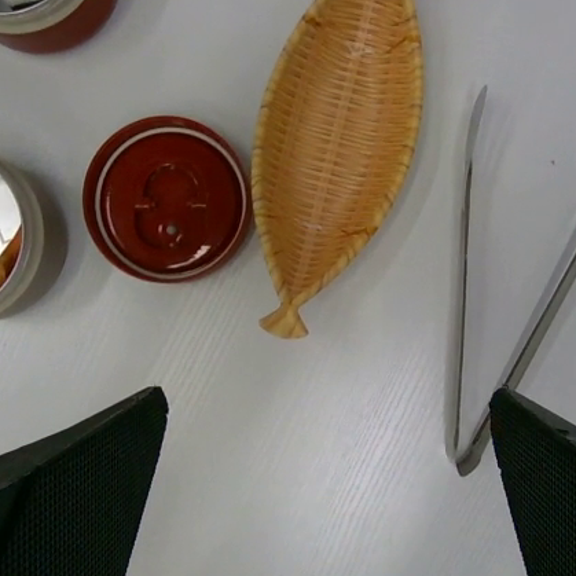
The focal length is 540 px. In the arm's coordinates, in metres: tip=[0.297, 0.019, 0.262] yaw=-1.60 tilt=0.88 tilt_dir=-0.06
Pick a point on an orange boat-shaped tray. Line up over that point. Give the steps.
Orange boat-shaped tray: at (340, 120)
Spot straight below the gripper: (315, 355)
Offset right in the image ~ 0.017 m
Offset up in the image ~ 0.169 m
Image right, in the arm's axes = (cos(yaw), sin(yaw)) = (cos(-1.60), sin(-1.60)) = (-0.029, -1.000)
Image up, in the arm's axes = (-sin(yaw), cos(yaw)) = (1.000, -0.029)
Move = offset right * image right + offset up * image up = 0.017 * (-0.029, -1.000) + 0.169 * (1.000, -0.029) = (0.169, -0.022) m
Target = tip + move = (0.297, 0.019) + (0.169, -0.022) = (0.466, -0.003) m
Length of the move = sqrt(0.169**2 + (-0.022)**2) = 0.170 m
Lined up before moving (within 0.02 m)? 0.170 >= 0.02, so no
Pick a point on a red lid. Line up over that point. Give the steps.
Red lid: at (168, 213)
Spot straight below the gripper: (315, 355)
Offset right in the image ~ -0.106 m
Offset up in the image ~ 0.102 m
Image right, in the arm's axes = (cos(yaw), sin(yaw)) = (cos(-1.60), sin(-1.60)) = (-0.029, -1.000)
Image up, in the arm's axes = (-sin(yaw), cos(yaw)) = (1.000, -0.029)
Move = offset right * image right + offset up * image up = -0.106 * (-0.029, -1.000) + 0.102 * (1.000, -0.029) = (0.105, 0.103) m
Target = tip + move = (0.297, 0.019) + (0.105, 0.103) = (0.402, 0.122) m
Length of the move = sqrt(0.105**2 + 0.103**2) = 0.147 m
Lined up before moving (within 0.02 m)? 0.147 >= 0.02, so no
